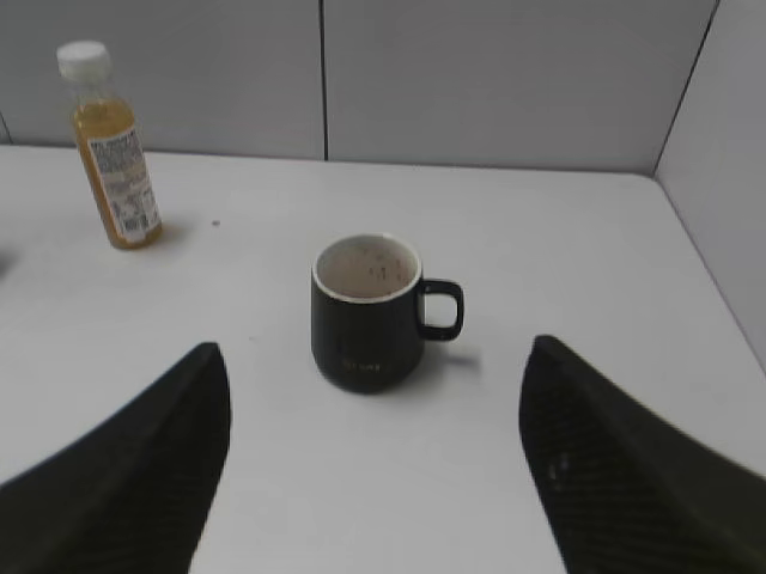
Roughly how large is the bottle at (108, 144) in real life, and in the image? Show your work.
Real size ≈ 18.5 cm
Edge pixels: (82, 42), (135, 248)
Size in pixels = √((135 − 82)² + (248 − 42)²) = 213 px
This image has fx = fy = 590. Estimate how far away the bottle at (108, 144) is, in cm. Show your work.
Distance = focal length × real size / size in pixels = 590 × 18.5 / 213 = 51.2 cm
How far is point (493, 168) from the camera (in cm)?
69.3
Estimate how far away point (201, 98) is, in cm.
66.4
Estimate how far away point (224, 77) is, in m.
0.65
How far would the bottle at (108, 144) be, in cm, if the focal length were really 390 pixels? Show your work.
Distance = focal length × real size / size in pixels = 390 × 18.5 / 213 = 33.9 cm
